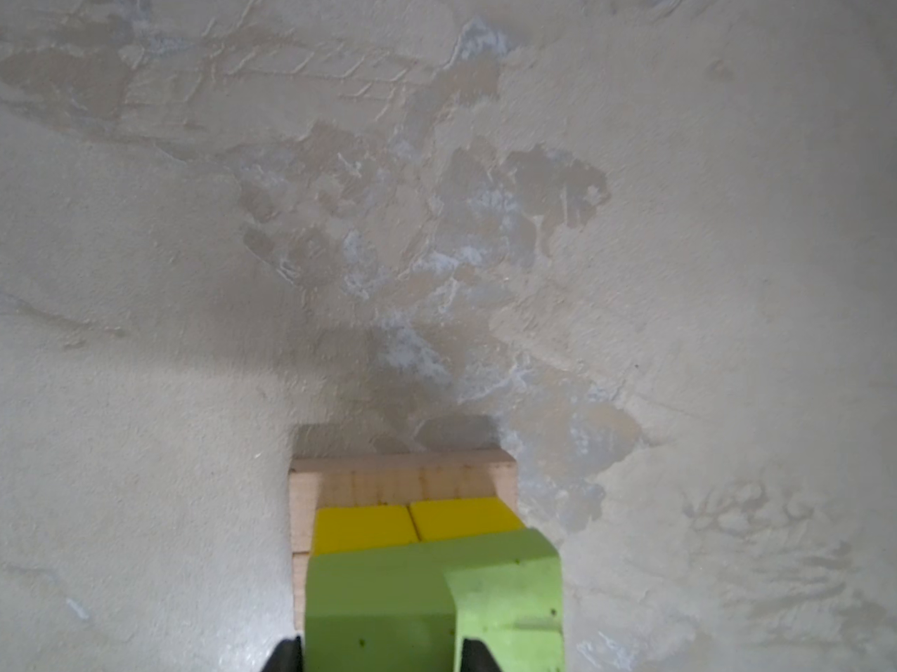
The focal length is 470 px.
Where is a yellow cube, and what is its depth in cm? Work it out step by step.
Pixel: (472, 516)
Edge pixels: (413, 522), (514, 513)
Span in the image = sqrt((514 - 413)**2 + (522 - 513)**2) = 101 px
Physical span ~ 3.0 cm
Depth = focal length * physical span / span in the image = 470 * 3.0 / 101 = 14.0 cm
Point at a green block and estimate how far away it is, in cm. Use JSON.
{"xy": [383, 642], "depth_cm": 9.1}
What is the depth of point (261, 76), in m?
0.155
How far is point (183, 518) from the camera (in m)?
0.162
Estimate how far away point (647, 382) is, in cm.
17.4
